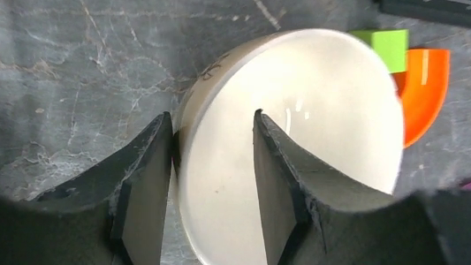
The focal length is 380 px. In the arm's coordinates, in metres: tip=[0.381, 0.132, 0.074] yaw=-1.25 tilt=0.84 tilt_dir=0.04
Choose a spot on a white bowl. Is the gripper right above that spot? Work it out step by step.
White bowl: pixel (306, 73)
Where the gripper would land: (178, 98)
Error right in the image ≈ 0.052 m
Error up in the image ≈ 0.016 m
Image right, in the arm's axes = (cos(yaw), sin(yaw)) = (cos(-1.25), sin(-1.25)) = (0.315, -0.949)
Image up, in the arm's axes = (-sin(yaw), cos(yaw)) = (0.949, 0.315)
Move = error right × image right + error up × image up = 0.052 × (0.315, -0.949) + 0.016 × (0.949, 0.315) = (0.032, -0.044) m
Goal = tip + move = (0.381, 0.132) + (0.032, -0.044) = (0.413, 0.088) m
Length of the move = √(0.032² + (-0.044)²) = 0.054 m
Lined up (within 0.02 m)? 0.054 ≥ 0.02, so no
